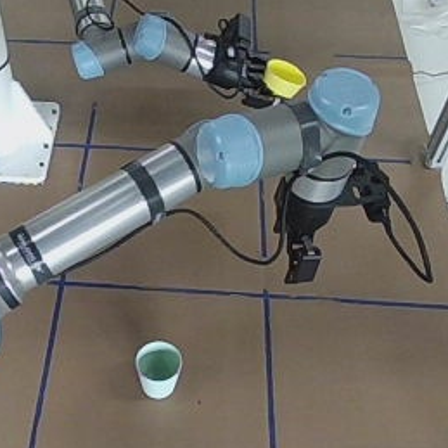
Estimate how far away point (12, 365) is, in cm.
114.8
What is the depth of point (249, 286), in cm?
125.4
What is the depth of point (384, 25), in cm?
177.4
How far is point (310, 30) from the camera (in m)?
1.767
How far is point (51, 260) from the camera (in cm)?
77.5
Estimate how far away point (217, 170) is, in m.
0.686
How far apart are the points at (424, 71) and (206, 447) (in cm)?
136.2
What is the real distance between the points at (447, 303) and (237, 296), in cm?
40.1
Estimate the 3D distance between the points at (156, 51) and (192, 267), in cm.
41.5
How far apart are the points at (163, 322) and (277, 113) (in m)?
0.575
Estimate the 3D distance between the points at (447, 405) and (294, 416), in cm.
26.5
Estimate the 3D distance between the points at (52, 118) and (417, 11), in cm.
123.8
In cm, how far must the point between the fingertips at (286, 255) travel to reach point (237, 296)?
28.2
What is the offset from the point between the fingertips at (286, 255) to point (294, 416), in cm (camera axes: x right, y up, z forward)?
4.4, -26.4, 13.2
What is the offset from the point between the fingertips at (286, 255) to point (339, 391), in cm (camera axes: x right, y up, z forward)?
12.9, -22.6, 15.9
